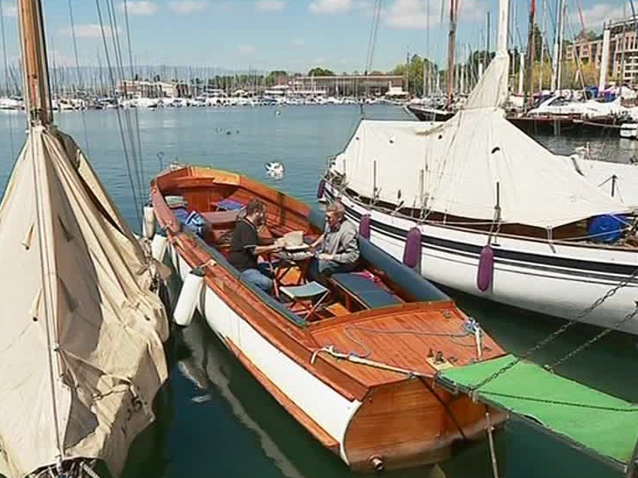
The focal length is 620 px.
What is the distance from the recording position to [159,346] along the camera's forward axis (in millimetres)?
6695

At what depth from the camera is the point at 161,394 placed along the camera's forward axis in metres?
8.38

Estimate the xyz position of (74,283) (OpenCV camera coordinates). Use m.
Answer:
(-2.45, 0.44, 6.32)

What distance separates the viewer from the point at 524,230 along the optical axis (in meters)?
11.5

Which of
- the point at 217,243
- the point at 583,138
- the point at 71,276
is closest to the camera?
the point at 71,276

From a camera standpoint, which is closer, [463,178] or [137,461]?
[137,461]

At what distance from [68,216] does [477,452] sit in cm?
516

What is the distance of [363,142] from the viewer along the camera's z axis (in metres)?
16.9

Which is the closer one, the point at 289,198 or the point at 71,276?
the point at 71,276

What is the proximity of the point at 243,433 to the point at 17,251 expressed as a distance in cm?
334

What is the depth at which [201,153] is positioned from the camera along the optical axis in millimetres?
42338

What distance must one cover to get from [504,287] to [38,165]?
7.57m

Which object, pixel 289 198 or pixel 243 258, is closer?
pixel 243 258

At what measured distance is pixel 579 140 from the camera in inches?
1921

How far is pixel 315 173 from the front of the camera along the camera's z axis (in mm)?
32841

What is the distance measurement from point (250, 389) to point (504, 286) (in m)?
4.77

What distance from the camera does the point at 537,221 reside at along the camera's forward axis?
10.8 m

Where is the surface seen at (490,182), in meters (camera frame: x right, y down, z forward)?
(3.28, -1.07, 11.72)

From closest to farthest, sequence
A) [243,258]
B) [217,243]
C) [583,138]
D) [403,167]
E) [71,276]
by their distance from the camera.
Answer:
[71,276] → [243,258] → [217,243] → [403,167] → [583,138]

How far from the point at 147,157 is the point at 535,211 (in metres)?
32.7

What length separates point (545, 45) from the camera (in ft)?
192

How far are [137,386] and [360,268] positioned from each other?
13.4 feet

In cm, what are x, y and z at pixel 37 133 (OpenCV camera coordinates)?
(-294, -111, 657)
